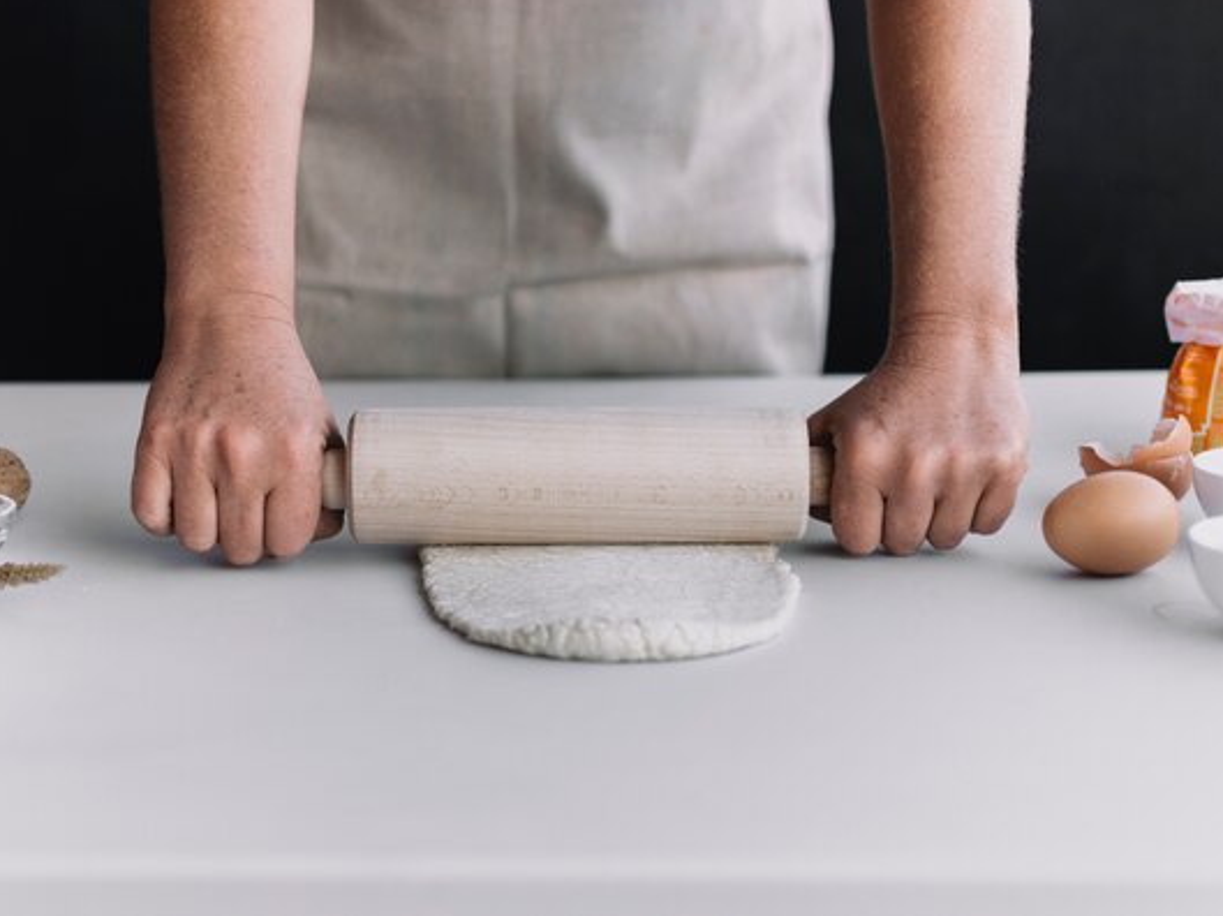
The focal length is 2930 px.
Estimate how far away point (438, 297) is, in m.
1.717
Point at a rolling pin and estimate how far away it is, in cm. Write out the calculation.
Location: (576, 477)
Opposite edges: (327, 477), (831, 473)
Size in pixels = √((831 − 327)² + (477 − 473)²) = 504 px
Real size ≈ 22.1 cm
Distance from the camera = focal length × real size / size in pixels = 2930 × 22.1 / 504 = 128.5 cm
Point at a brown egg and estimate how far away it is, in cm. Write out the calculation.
Location: (1113, 523)
Opposite edges: (1041, 528), (1180, 516)
Size in pixels = √((1180 − 1041)² + (528 − 516)²) = 140 px
Real size ≈ 6.0 cm
Distance from the camera = focal length × real size / size in pixels = 2930 × 6.0 / 140 = 125.6 cm
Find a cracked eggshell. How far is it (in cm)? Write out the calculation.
Location: (1147, 456)
Opposite edges: (1080, 459), (1189, 454)
Size in pixels = √((1189 − 1080)² + (459 − 454)²) = 109 px
Real size ≈ 5.1 cm
Distance from the camera = focal length × real size / size in pixels = 2930 × 5.1 / 109 = 137.1 cm
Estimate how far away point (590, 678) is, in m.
1.162
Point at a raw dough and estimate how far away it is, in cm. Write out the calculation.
Location: (611, 600)
Opposite edges: (431, 595), (791, 600)
Size in pixels = √((791 − 431)² + (600 − 595)²) = 360 px
Real size ≈ 15.1 cm
Distance from the camera = focal length × real size / size in pixels = 2930 × 15.1 / 360 = 122.9 cm
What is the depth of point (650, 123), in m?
1.695
